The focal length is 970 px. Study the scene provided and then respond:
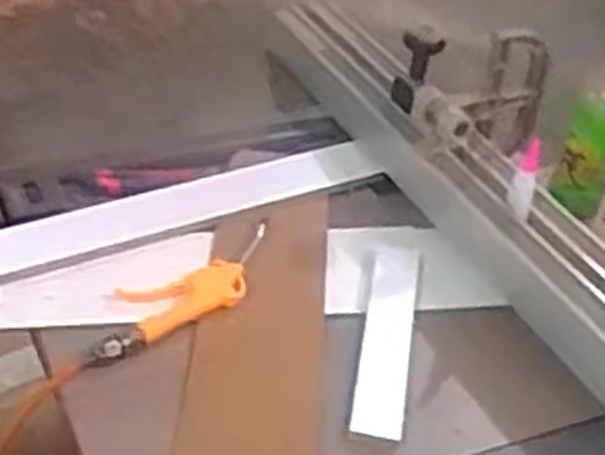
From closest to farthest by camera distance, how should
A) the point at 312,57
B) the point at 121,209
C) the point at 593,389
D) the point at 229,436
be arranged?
the point at 229,436 → the point at 593,389 → the point at 121,209 → the point at 312,57

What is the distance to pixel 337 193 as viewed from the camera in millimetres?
1156

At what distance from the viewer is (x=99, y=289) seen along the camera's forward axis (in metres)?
0.985

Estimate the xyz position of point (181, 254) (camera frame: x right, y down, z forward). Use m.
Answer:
(-0.128, 0.029, 1.020)

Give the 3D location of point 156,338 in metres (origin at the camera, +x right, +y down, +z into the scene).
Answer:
(-0.140, 0.106, 0.923)

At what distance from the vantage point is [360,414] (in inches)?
34.48

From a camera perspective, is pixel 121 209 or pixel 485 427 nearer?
pixel 485 427

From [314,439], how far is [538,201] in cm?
35.9

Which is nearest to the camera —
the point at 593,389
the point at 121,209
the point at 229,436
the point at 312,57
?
the point at 229,436

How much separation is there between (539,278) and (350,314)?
201 mm

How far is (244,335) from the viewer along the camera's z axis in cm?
95.3

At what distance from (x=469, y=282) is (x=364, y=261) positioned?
11.5 centimetres

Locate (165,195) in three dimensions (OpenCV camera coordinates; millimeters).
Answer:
(-153, -35, 1075)

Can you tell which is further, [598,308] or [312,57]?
[312,57]

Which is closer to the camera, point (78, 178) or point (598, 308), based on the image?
point (598, 308)

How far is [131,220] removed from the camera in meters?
1.065

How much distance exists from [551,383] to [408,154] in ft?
1.083

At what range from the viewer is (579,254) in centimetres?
99.8

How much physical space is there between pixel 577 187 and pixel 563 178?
1.07 inches

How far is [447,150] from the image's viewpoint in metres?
1.108

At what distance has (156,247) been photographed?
1.014 metres

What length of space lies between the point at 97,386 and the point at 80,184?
0.290m

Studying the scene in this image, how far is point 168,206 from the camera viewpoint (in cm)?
107.3
